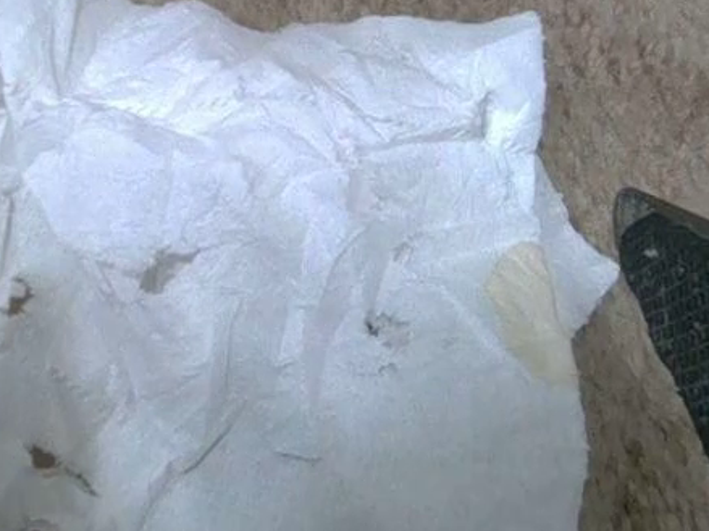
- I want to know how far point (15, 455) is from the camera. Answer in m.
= 0.134
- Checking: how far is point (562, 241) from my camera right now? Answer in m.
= 0.177
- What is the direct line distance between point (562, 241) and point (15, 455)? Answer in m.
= 0.116
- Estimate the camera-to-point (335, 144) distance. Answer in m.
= 0.153
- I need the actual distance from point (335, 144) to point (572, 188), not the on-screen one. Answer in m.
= 0.068
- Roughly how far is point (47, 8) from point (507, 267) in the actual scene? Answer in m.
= 0.098
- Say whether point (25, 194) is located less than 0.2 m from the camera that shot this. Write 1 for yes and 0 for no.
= 1
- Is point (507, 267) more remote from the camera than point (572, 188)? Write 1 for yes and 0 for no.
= 0
